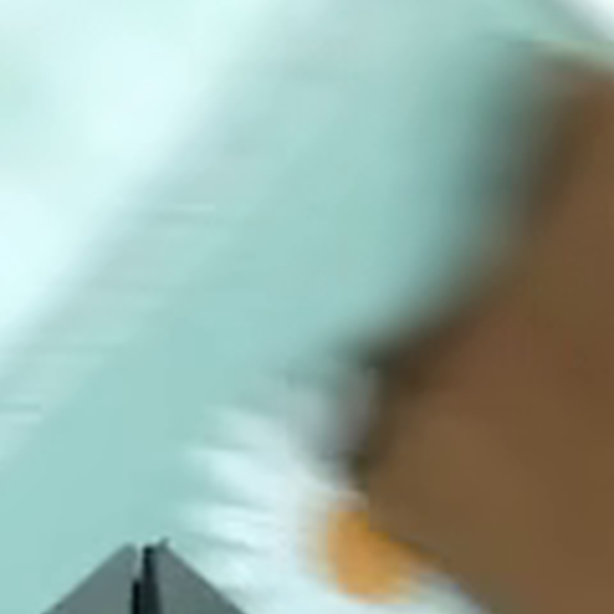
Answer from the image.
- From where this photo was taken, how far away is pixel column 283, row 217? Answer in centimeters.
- About 43.8 centimeters.
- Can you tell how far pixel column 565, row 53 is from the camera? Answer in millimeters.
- About 421 millimeters.
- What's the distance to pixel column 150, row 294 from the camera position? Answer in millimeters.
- About 446 millimeters.
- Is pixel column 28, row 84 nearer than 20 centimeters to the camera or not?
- No.
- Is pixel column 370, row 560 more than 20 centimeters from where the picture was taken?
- Yes.
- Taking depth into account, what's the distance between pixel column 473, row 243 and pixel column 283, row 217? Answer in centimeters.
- About 6.8 centimeters.
